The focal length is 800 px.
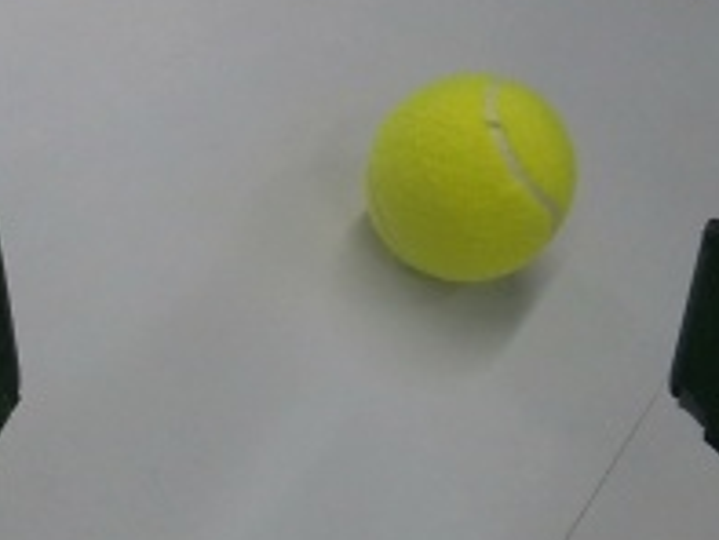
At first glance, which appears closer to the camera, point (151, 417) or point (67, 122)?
point (151, 417)

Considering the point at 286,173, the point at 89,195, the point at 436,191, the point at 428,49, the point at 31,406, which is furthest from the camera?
the point at 428,49

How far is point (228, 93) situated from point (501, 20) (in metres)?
0.149

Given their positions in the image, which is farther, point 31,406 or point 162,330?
point 162,330

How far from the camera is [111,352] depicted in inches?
9.07

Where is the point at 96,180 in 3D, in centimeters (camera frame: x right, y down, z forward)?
(-9.1, -3.1, 27.0)

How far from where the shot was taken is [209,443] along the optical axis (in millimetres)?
221

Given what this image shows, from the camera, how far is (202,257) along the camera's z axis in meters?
0.260

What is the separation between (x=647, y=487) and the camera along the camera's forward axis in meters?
0.250

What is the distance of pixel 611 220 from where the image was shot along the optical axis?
0.322 m

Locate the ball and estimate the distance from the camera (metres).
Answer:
(472, 176), 0.236 metres

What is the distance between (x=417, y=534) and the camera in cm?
22.0

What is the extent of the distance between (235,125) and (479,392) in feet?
0.444

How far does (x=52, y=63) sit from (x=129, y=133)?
4.6cm

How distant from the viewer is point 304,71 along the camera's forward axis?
332mm

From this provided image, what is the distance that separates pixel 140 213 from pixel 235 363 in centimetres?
6.5

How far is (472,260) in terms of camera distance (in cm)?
24.8

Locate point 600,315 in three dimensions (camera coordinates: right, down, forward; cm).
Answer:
(8.5, 1.7, 28.9)
